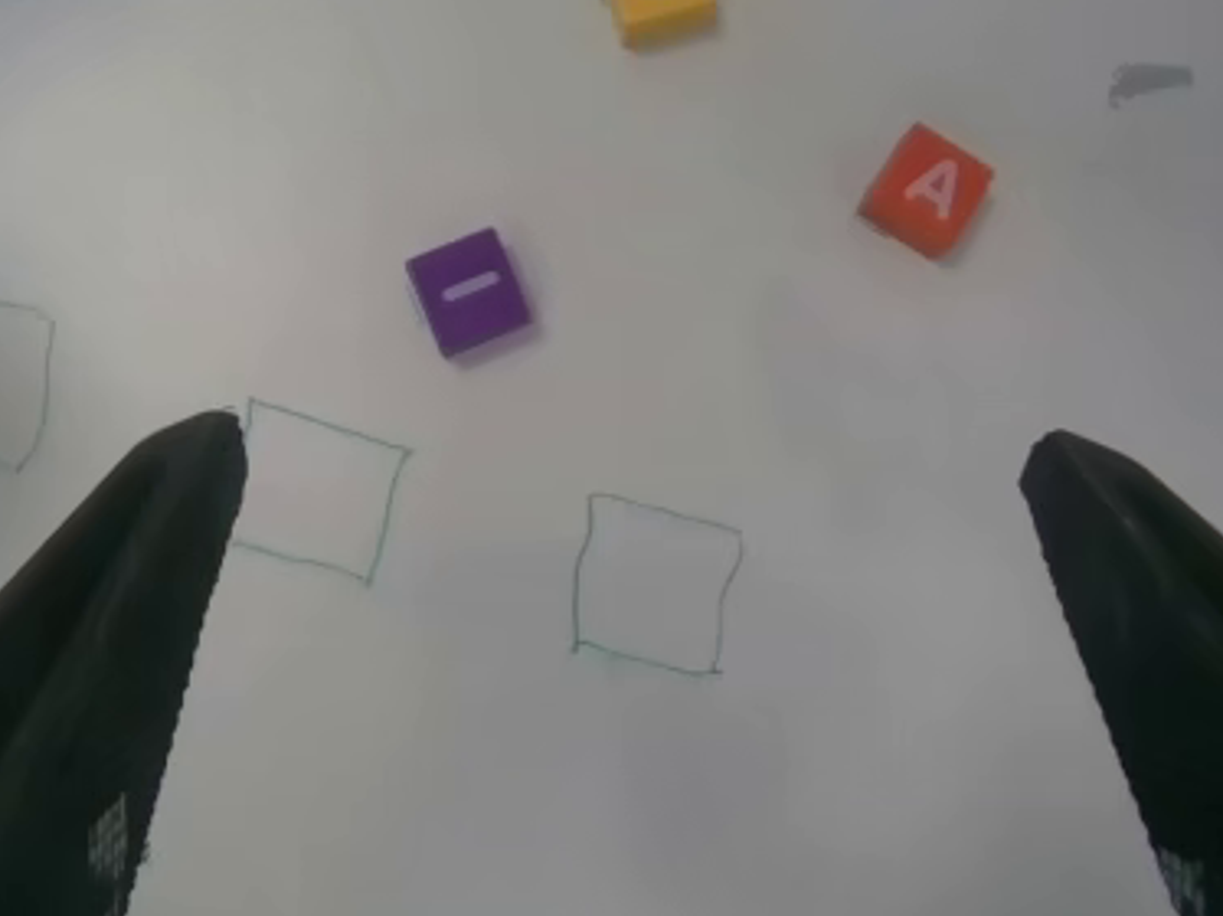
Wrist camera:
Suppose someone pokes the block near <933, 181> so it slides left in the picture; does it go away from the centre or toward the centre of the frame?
toward the centre
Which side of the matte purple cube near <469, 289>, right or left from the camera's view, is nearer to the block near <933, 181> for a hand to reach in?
right
